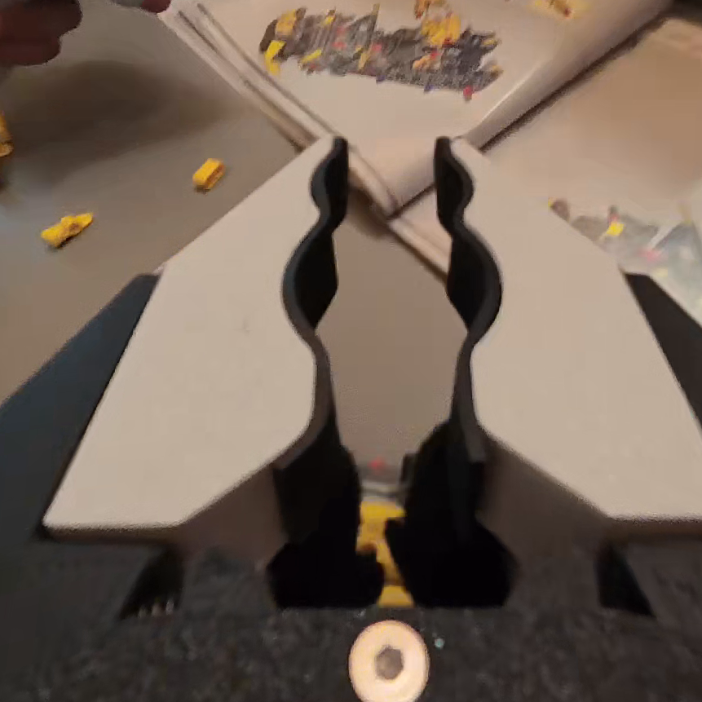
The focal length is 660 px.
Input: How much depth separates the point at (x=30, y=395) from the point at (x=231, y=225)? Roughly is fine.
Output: Approx. 2cm.
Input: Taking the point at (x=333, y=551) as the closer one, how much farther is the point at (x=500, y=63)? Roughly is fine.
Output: Approx. 6cm.
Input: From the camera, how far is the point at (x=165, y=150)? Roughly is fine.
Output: Approx. 35cm.
